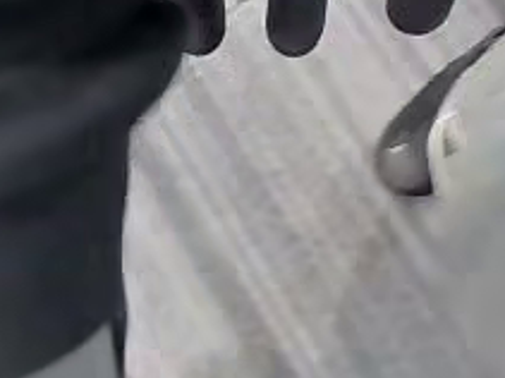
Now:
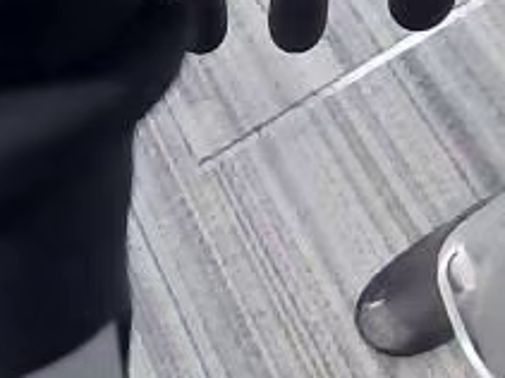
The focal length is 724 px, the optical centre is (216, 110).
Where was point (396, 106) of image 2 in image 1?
out of view
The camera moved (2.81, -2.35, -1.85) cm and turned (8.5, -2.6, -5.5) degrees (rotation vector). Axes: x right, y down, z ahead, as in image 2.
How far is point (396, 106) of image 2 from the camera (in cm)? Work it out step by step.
Same point in image 1: out of view, so can't triangulate
Depth by eye ≈ 56.7 cm
